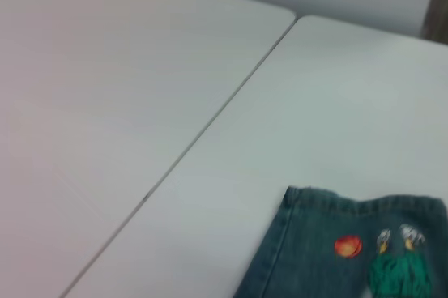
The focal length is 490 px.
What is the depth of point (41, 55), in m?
0.732
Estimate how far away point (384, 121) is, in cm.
63.6
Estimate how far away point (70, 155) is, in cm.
58.3
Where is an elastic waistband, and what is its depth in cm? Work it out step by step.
Location: (309, 197)
Endpoints: (285, 197), (445, 209)
Apparent span = √((445 - 285)² + (209 - 197)²) = 160 px
Real span ≈ 16.7 cm
Depth = focal length · real span / apparent span = 490 · 16.7 / 160 = 51.1 cm
